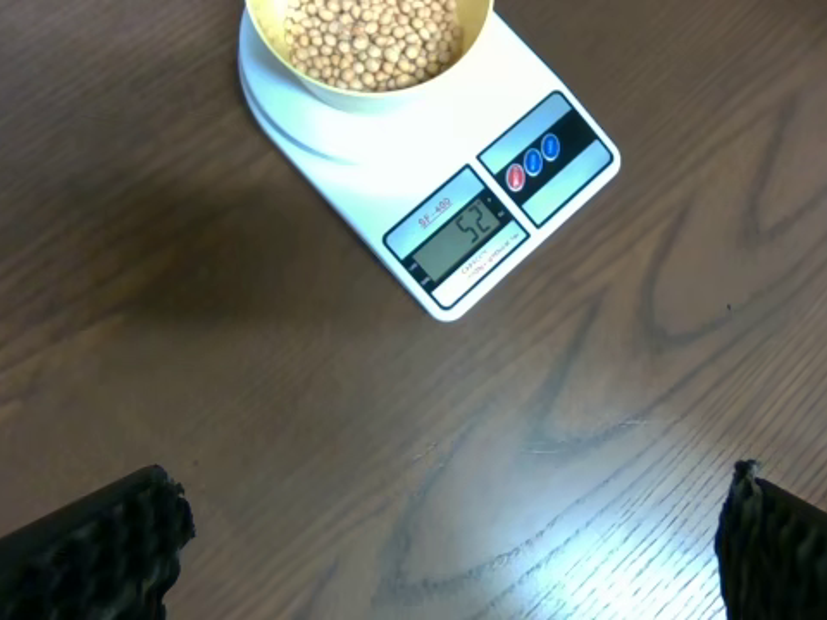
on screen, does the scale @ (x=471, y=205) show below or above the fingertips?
above
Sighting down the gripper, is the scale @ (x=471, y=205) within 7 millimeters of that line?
no
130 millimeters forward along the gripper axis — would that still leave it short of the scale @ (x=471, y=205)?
yes
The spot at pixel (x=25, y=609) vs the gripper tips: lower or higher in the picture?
lower
